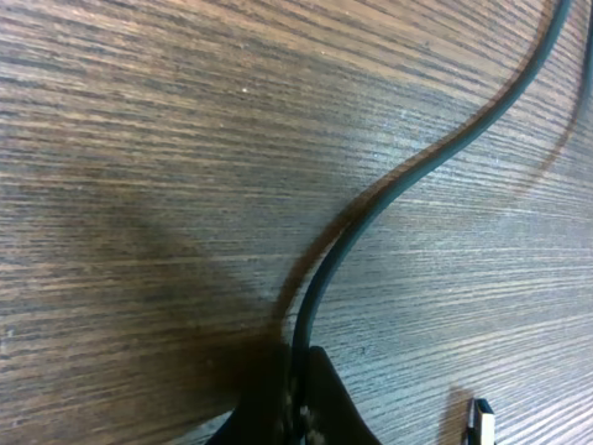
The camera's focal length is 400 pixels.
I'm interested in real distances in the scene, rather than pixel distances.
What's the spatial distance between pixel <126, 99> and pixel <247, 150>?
2.5 cm
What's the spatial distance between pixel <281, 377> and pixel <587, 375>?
22.3 cm
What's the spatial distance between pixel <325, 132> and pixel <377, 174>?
2.0 cm
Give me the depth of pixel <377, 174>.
10.6 cm
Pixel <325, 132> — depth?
9.5 cm
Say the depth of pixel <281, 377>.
7.5 cm
